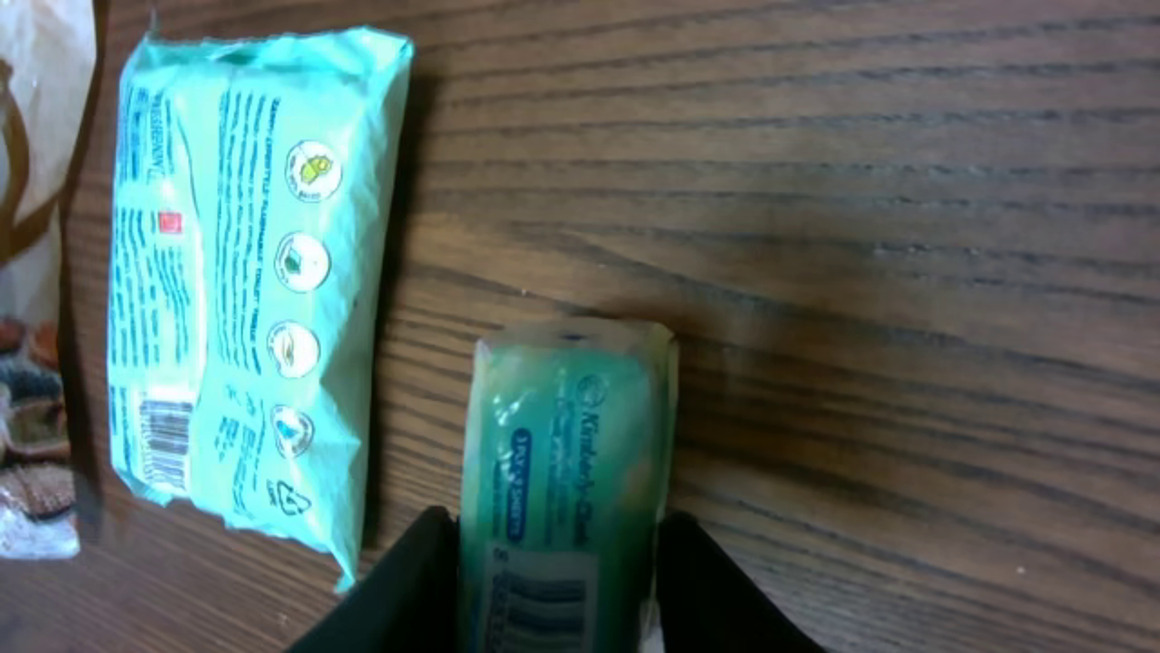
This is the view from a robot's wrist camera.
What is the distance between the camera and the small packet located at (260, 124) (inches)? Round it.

5

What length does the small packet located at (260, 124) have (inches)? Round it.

5

